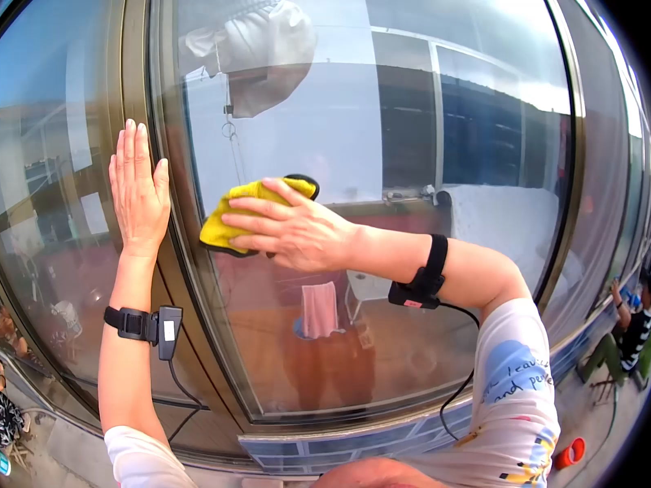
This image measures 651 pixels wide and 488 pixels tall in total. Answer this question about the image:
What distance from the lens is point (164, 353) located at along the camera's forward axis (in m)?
0.23

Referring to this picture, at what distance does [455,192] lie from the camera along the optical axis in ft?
5.32

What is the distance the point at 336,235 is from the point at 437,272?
12.7cm

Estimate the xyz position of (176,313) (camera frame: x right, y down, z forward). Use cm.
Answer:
(-17.7, 8.4, 25.5)

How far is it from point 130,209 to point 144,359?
0.585 ft

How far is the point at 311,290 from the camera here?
1.28 metres

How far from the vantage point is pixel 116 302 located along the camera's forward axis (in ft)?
0.67

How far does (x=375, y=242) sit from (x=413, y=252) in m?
0.05

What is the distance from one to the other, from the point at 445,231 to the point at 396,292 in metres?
1.53

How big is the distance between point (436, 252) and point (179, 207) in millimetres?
342

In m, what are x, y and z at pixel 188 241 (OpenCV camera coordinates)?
(-0.204, -0.004, 0.337)

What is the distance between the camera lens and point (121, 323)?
0.637ft

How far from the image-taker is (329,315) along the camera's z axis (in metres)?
1.37

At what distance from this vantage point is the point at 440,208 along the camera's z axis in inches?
64.46

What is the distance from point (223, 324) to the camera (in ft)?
1.38

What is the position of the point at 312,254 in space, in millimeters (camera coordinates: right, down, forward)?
(-15, 13, 300)

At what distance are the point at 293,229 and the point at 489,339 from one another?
260 millimetres

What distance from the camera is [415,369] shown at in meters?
1.33
